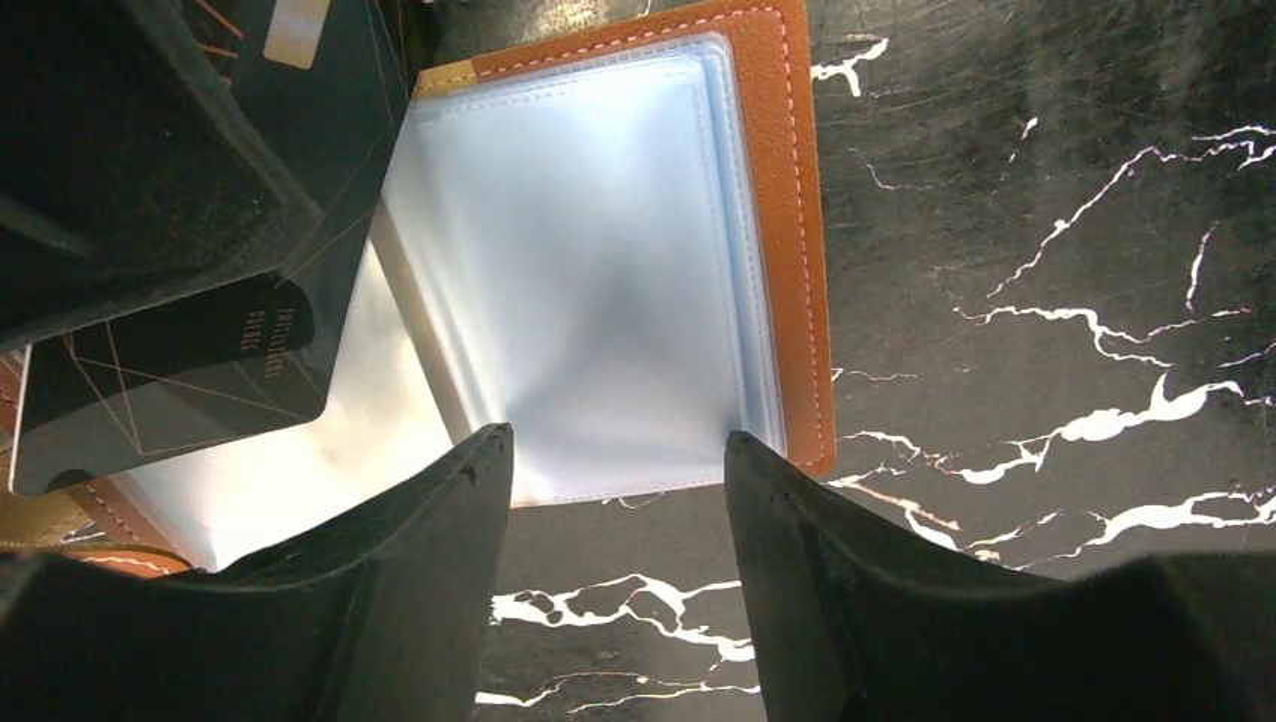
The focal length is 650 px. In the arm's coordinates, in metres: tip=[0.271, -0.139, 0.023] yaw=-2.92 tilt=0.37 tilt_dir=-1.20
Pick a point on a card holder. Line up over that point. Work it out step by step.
Card holder: at (599, 194)
Spot straight below the gripper: (618, 425)
Error right in the image ~ -0.003 m
Error up in the image ~ 0.055 m
Image right, in the arm's axes = (cos(yaw), sin(yaw)) = (cos(-2.92), sin(-2.92)) = (-0.976, -0.220)
Image up, in the arm's axes = (-sin(yaw), cos(yaw)) = (0.220, -0.976)
Move = error right * image right + error up * image up = -0.003 * (-0.976, -0.220) + 0.055 * (0.220, -0.976) = (0.015, -0.053) m
Goal = tip + move = (0.271, -0.139) + (0.015, -0.053) = (0.286, -0.192) m
Length of the move = sqrt(0.015**2 + (-0.053)**2) = 0.055 m
Lined up to begin with (within 0.02 m)? 0.055 >= 0.02, so no
